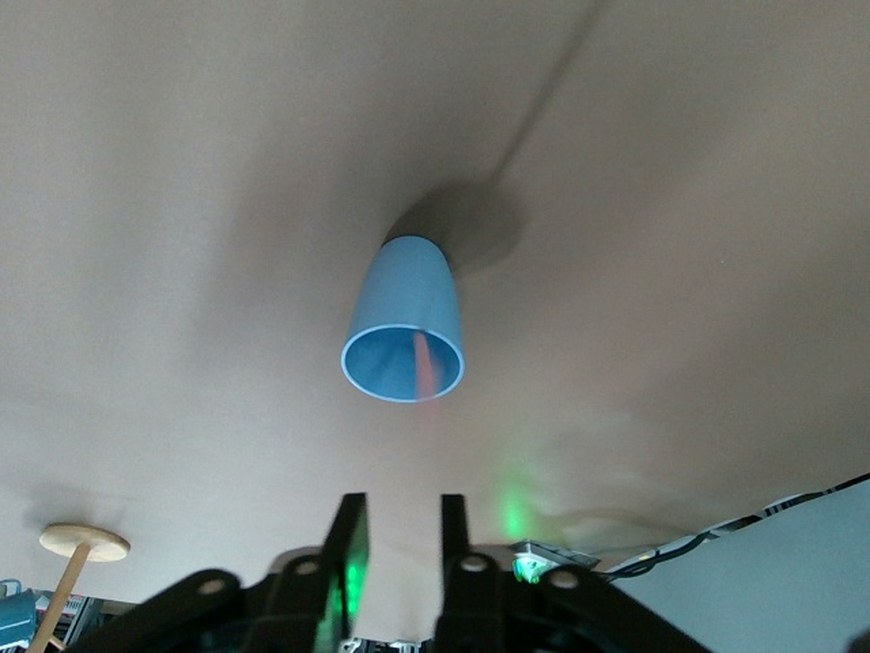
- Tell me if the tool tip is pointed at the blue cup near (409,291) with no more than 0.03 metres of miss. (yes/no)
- No.
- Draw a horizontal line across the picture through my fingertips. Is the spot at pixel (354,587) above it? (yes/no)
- No.
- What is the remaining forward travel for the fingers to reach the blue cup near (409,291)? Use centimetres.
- 16.6 centimetres.
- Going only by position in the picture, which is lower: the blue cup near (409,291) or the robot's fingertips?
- The robot's fingertips.
